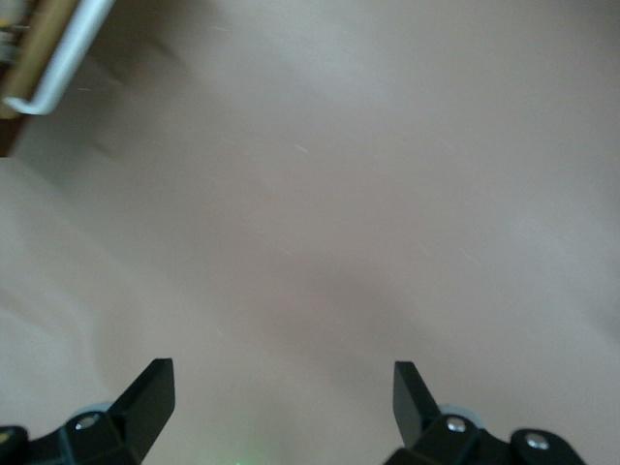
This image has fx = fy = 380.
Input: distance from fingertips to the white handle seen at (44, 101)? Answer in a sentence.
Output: It measures 416 millimetres.
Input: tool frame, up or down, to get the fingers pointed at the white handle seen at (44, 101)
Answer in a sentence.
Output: Move the gripper up.
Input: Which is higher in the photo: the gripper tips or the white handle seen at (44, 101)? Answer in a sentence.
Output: In the photo, the white handle seen at (44, 101) appears higher than the gripper tips.
